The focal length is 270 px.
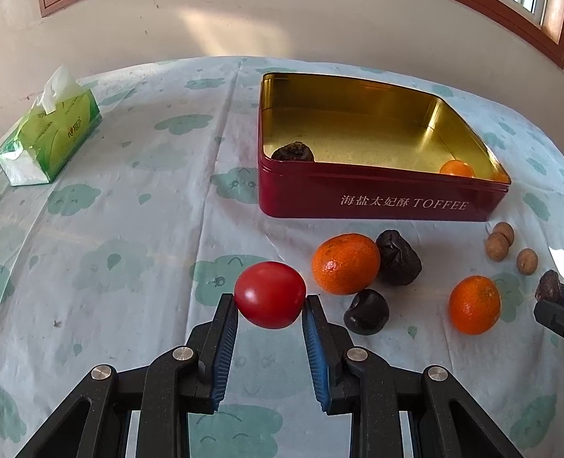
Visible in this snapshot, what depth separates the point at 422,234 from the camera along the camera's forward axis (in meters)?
0.205

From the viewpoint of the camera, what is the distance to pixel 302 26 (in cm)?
48.7

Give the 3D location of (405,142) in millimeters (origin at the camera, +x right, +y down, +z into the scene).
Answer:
(147, -102, 290)

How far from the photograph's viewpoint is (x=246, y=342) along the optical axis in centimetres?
14.8

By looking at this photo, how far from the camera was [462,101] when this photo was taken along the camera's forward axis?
430mm

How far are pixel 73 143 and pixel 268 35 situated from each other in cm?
48.1

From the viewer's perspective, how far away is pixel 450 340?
150 millimetres

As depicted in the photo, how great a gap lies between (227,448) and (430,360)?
132 mm

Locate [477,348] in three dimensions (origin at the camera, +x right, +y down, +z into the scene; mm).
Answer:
(141, 85, 145)

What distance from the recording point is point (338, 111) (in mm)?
318

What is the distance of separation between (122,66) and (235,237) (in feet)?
2.199

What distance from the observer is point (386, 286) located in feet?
0.572

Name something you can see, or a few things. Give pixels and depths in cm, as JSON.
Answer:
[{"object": "tissue pack", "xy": [50, 130], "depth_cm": 20.8}, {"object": "toffee tin", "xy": [378, 203], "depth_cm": 19.8}, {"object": "red tomato", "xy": [270, 301], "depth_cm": 10.5}]

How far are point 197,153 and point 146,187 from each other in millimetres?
61

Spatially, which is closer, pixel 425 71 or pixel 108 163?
pixel 108 163

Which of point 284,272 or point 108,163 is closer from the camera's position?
point 284,272

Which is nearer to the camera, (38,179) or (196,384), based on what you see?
(196,384)

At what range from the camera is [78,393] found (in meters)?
0.049
